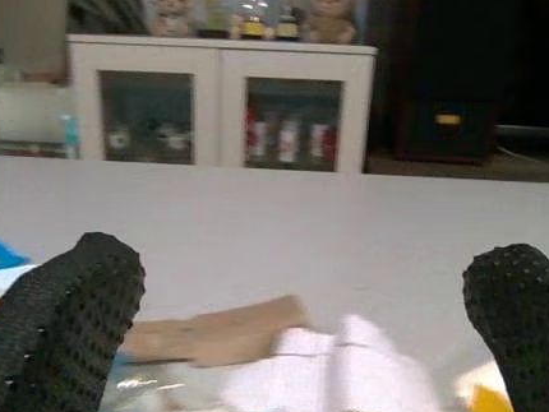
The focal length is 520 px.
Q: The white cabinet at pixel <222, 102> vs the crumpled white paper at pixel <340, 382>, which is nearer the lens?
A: the crumpled white paper
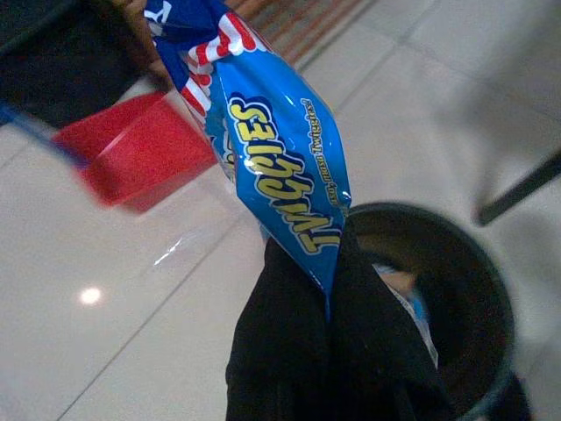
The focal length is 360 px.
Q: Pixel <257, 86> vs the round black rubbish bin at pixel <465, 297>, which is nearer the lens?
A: pixel <257, 86>
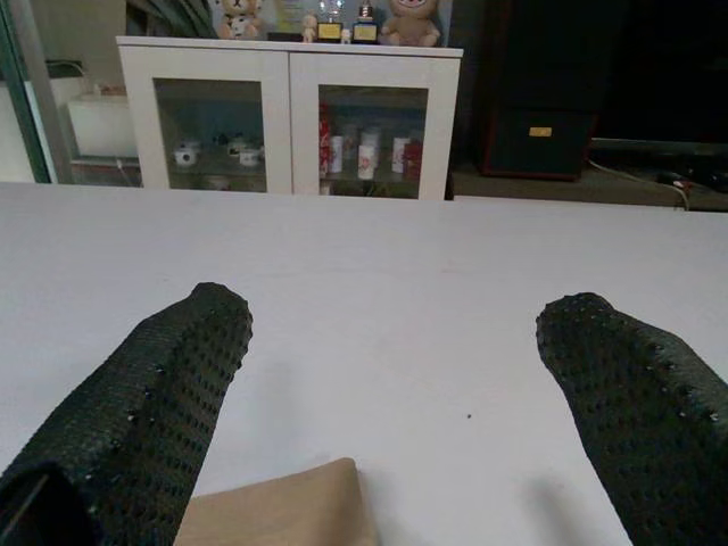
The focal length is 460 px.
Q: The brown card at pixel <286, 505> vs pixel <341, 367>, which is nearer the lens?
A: the brown card at pixel <286, 505>
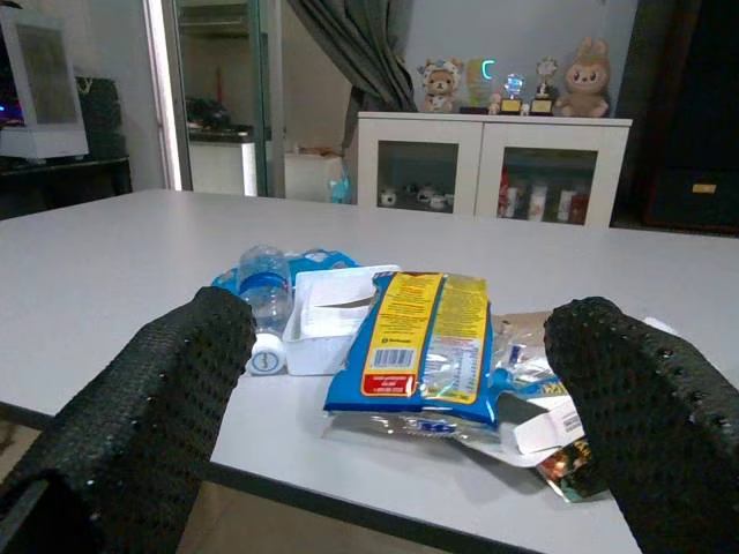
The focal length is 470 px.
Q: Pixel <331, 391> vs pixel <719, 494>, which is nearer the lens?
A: pixel <719, 494>
